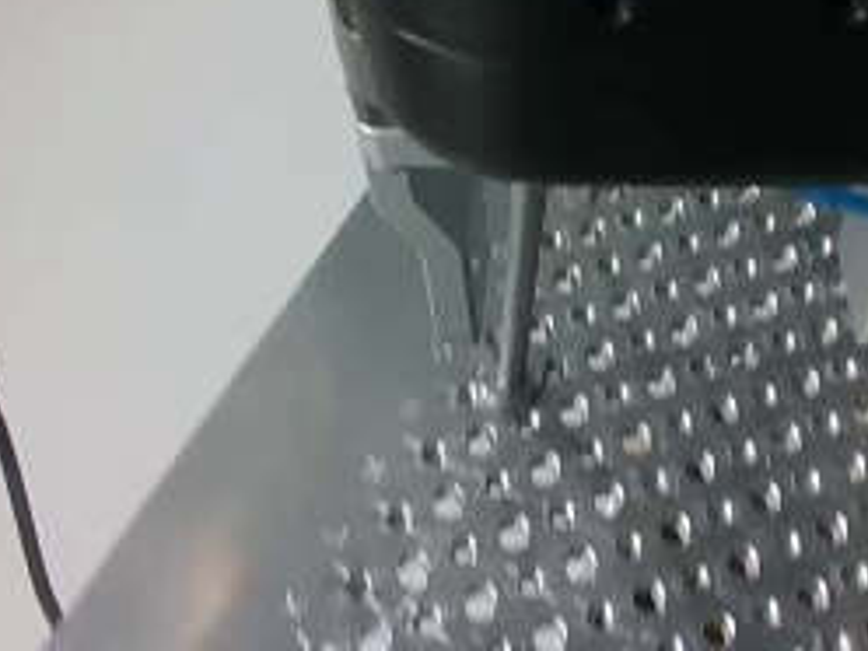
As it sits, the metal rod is 9.7 centimetres tall.
